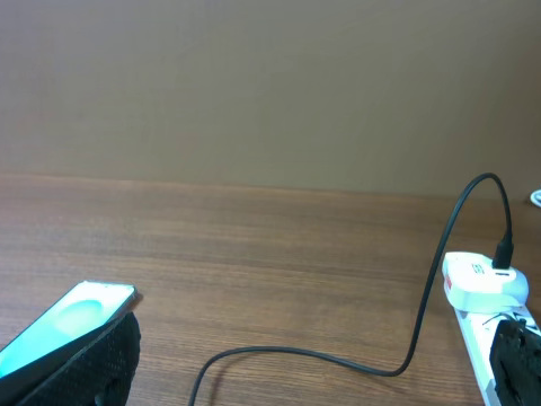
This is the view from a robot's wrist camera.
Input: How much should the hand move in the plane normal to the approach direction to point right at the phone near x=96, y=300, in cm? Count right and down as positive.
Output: (-22.2, 17.0)
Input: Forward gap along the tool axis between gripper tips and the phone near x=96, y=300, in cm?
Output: 21.7
